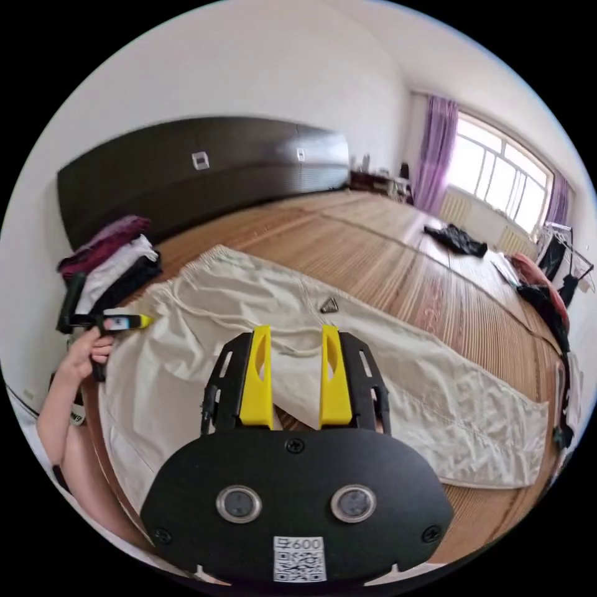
For this image, is the camera closer to the spot at [429, 178] or not, when compared with the spot at [201, 233]? -> nope
For this image, is the camera closer to the spot at [196, 248] or not, when compared with the spot at [265, 313]? -> nope
For this image, is the camera closer to the spot at [190, 248] or not, when compared with the spot at [408, 266]? -> nope
I'd like the distance from the camera to the spot at [428, 239]. (Unit: millimetres) Tell me briefly. -> I'd say 663 millimeters.
